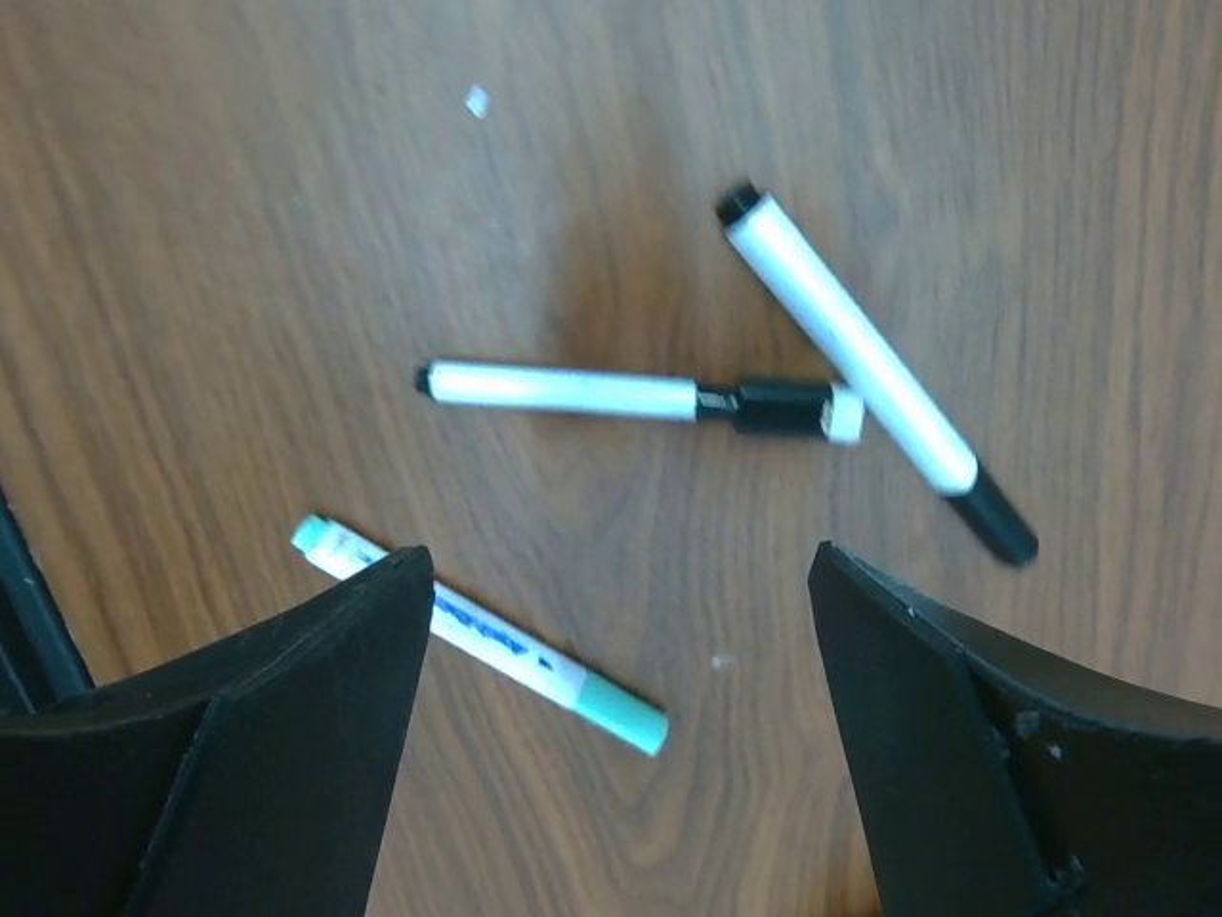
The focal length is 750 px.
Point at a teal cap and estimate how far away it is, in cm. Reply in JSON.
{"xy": [604, 702], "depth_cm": 22.5}
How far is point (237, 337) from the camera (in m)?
0.196
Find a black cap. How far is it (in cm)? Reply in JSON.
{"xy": [739, 201], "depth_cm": 17.4}
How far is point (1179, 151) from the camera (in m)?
0.166
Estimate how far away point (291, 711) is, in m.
0.087
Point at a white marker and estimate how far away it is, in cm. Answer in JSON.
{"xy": [766, 237], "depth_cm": 17.0}
